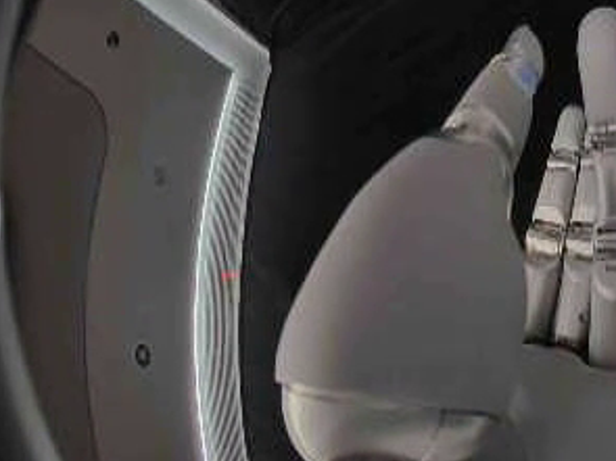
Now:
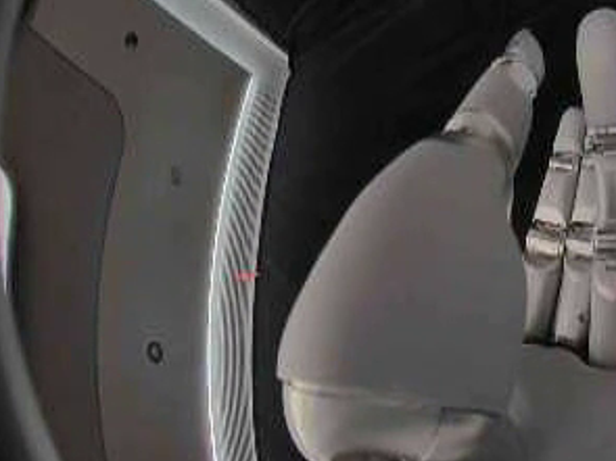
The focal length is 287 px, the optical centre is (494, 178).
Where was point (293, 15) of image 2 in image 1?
[274, 11]
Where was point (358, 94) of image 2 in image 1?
[340, 89]
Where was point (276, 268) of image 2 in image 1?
[260, 265]
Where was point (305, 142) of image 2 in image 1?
[288, 138]
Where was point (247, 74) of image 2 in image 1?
[228, 71]
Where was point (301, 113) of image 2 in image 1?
[284, 109]
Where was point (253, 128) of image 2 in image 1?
[235, 126]
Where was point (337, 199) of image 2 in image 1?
[320, 193]
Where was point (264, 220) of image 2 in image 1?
[247, 217]
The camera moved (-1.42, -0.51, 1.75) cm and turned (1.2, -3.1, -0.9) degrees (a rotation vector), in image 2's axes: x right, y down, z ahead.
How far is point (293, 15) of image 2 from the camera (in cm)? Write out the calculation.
Match in image 1: (274, 11)
Lens distortion: too large to triangulate
Estimated depth ~ 124.7 cm
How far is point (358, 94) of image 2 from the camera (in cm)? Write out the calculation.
Match in image 1: (340, 89)
Lens distortion: too large to triangulate
Estimated depth ~ 107.9 cm
